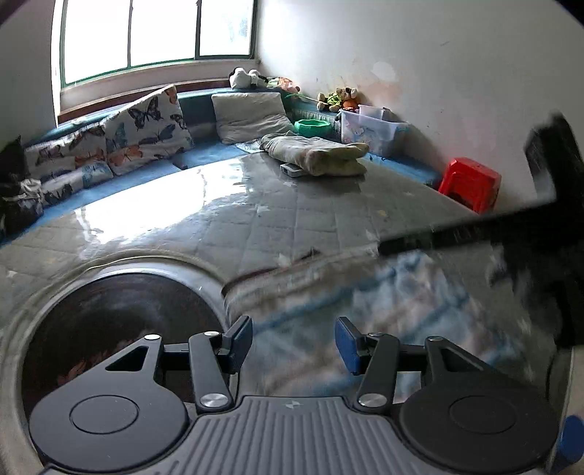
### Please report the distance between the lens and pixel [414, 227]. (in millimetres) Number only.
377

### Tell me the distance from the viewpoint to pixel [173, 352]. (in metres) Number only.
0.092

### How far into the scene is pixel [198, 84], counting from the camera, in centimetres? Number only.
188.6

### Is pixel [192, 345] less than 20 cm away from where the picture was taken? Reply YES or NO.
YES

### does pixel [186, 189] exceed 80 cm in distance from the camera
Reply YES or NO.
NO

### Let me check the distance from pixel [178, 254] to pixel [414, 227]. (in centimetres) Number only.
32.5

